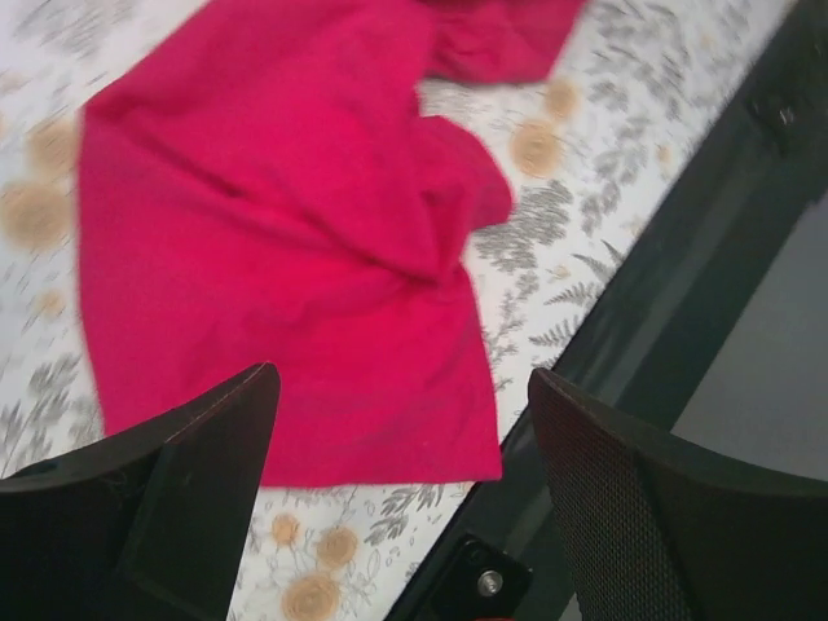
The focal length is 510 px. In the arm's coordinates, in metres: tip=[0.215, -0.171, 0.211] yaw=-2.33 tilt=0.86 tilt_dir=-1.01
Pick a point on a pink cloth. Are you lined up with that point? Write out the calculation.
Pink cloth: at (277, 214)
Spot straight below the gripper: (324, 328)
Offset right in the image: about -0.030 m
Offset up in the image: about 0.069 m
Image right, in the arm's axes = (cos(yaw), sin(yaw)) = (cos(-2.33), sin(-2.33)) = (-0.688, -0.725)
Image up, in the arm's axes = (-sin(yaw), cos(yaw)) = (0.725, -0.688)
Move = offset right * image right + offset up * image up = -0.030 * (-0.688, -0.725) + 0.069 * (0.725, -0.688) = (0.071, -0.026) m
Goal = tip + move = (0.215, -0.171) + (0.071, -0.026) = (0.286, -0.197) m
Distance to move = sqrt(0.071^2 + (-0.026)^2) = 0.076 m
Lined up (within 0.02 m)? 0.076 >= 0.02, so no
